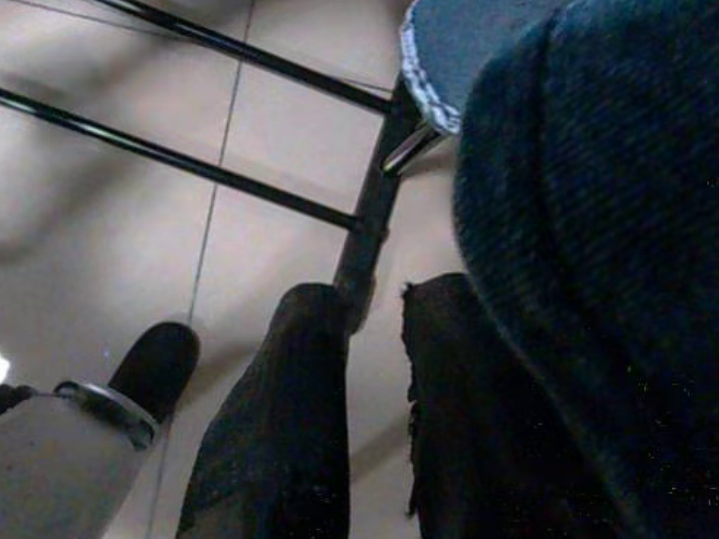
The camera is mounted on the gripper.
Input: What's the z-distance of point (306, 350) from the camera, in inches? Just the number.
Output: 3.0
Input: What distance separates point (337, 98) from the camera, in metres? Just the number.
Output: 0.673
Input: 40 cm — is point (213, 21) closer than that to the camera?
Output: No
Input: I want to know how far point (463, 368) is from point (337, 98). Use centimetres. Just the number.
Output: 64.1
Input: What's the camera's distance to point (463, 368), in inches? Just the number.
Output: 2.7
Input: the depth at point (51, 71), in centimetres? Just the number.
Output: 60.4
